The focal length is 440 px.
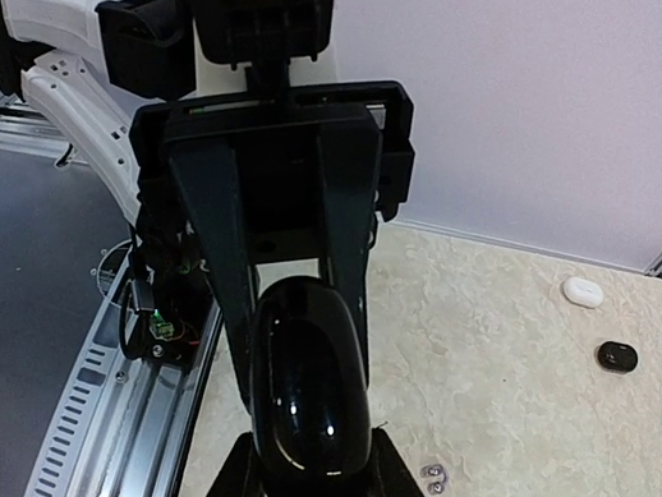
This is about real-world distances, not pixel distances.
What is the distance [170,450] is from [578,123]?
601mm

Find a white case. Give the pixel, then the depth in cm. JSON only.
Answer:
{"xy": [583, 293], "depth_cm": 53.6}

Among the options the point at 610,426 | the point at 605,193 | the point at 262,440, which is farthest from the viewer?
the point at 605,193

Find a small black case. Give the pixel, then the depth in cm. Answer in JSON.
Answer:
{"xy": [615, 358], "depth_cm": 47.3}

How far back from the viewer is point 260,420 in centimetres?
7.5

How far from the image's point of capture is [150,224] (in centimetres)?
34.2

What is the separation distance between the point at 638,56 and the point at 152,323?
631 mm

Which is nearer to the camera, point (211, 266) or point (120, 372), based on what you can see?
point (211, 266)

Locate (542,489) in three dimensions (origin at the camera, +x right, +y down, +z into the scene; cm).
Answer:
(22.3, 25.4, 37.4)

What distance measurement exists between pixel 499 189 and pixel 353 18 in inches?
12.54

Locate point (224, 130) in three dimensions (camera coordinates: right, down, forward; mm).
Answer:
(-33, -36, 130)

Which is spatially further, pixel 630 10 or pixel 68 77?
pixel 630 10

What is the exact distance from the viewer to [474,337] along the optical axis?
1.593 ft

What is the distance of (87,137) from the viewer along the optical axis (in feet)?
1.107

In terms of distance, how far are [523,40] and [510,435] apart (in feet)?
1.429

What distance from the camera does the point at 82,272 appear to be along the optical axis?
44.4 centimetres

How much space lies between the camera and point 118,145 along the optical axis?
0.339m

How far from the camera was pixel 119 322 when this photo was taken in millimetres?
398

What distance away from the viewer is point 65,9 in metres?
0.244
